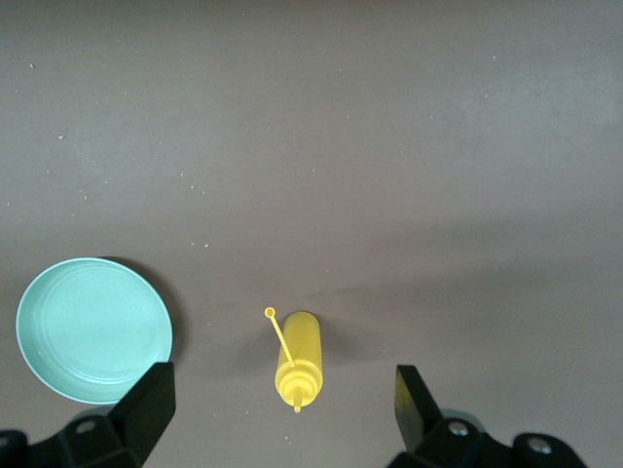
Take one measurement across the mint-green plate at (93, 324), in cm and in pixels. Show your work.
Physical size ≈ 19.1 cm
Edge pixels: (35, 373), (146, 282)
Size in pixels = √((146 − 35)² + (373 − 282)²) = 144 px
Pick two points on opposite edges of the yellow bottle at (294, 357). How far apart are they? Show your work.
Physical size ≈ 4.6 cm
Edge pixels: (278, 360), (321, 354)
Size in pixels = √((321 − 278)² + (360 − 354)²) = 43 px
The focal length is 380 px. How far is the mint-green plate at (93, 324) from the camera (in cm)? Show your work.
Distance from the camera = focal length × physical size / size in pixels = 380 × 19.1 / 144 = 50.4 cm
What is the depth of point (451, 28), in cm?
45.1
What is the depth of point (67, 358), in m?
0.505
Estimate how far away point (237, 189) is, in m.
0.478
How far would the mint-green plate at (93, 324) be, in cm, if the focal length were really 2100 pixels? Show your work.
Distance from the camera = focal length × physical size / size in pixels = 2100 × 19.1 / 144 = 278.5 cm
